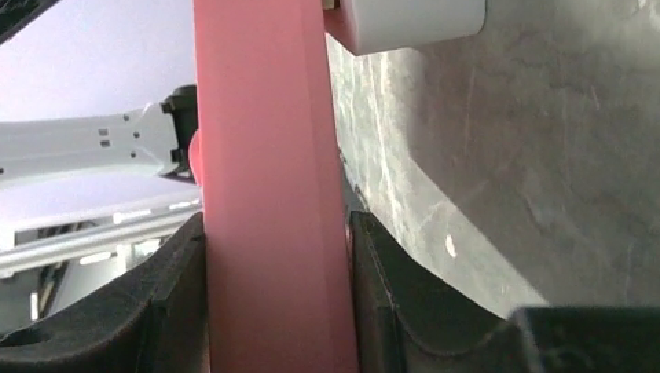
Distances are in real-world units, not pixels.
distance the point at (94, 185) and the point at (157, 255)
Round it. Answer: 85 cm
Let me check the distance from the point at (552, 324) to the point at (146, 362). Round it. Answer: 6 cm
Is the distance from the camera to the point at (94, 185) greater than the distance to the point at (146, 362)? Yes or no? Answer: Yes
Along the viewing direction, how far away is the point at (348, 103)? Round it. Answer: 36 cm
